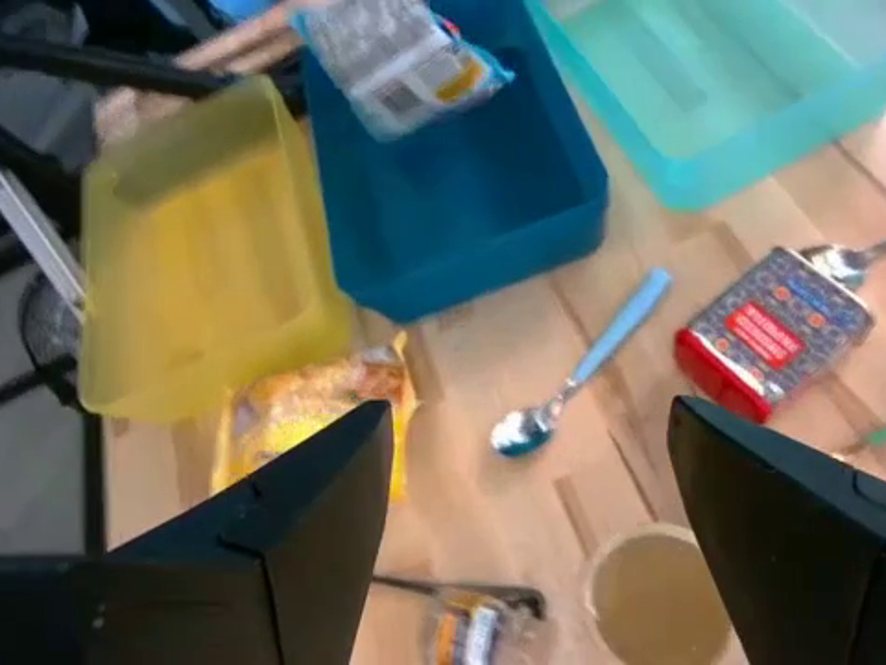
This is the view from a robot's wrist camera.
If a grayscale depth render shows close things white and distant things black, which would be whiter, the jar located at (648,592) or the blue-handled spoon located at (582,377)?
the jar
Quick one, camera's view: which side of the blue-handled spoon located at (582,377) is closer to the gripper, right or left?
left
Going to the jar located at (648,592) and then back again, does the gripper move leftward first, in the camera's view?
no
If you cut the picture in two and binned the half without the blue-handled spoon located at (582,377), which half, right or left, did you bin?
left
